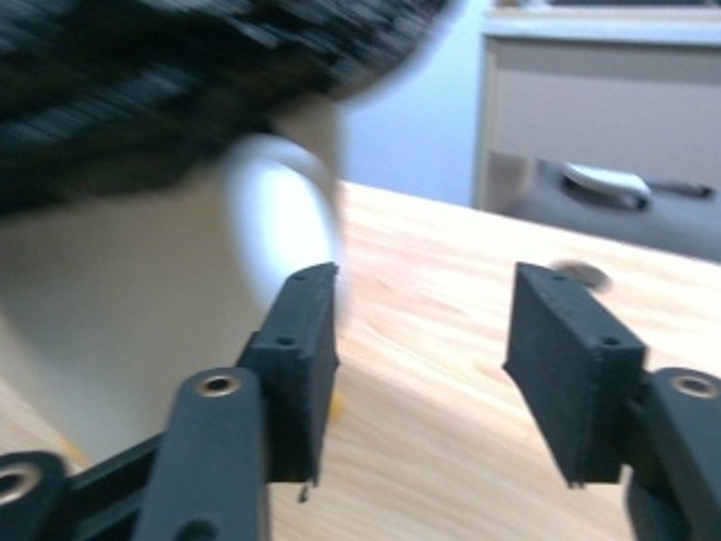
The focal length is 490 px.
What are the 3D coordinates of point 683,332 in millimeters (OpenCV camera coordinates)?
(240, 46, 350)

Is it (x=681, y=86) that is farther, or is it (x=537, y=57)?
(x=537, y=57)

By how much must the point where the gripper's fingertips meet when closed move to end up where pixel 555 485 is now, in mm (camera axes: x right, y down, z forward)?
(89, 107, 140)

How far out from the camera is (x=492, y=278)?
42.4cm

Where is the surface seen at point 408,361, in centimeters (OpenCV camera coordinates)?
(3.4, 6.4, 34.0)

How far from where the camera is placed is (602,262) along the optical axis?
439 mm

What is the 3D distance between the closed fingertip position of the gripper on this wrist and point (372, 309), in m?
0.284

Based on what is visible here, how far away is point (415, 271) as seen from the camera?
44.0 cm

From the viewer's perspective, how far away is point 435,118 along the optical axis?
1597 millimetres

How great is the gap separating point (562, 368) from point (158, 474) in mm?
61

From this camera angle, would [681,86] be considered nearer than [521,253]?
No

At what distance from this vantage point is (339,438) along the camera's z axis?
0.944 ft

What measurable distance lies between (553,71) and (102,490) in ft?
4.983

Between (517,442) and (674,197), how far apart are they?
203.1 centimetres

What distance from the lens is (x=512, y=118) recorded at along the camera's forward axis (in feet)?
4.857

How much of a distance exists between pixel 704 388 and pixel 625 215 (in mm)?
1977

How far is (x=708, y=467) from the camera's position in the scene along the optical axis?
51 millimetres

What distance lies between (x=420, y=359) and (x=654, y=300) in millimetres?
204

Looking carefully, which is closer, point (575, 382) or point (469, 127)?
point (575, 382)

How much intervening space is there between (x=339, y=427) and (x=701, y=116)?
1.330 m

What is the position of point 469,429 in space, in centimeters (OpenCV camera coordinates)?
(6.5, 9.4, 28.7)

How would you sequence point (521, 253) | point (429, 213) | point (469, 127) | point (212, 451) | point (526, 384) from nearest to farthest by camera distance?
point (212, 451), point (526, 384), point (521, 253), point (429, 213), point (469, 127)

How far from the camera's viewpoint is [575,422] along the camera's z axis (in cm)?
7.5

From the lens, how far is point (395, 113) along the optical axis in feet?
5.517

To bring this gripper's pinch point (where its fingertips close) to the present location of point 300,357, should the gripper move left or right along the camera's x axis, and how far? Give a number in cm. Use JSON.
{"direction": "left", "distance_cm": 2.2}

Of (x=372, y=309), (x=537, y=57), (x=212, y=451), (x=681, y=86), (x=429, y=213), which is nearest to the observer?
(x=212, y=451)

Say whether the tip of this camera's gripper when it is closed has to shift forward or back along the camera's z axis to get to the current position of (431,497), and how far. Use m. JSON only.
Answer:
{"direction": "forward", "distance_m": 0.140}
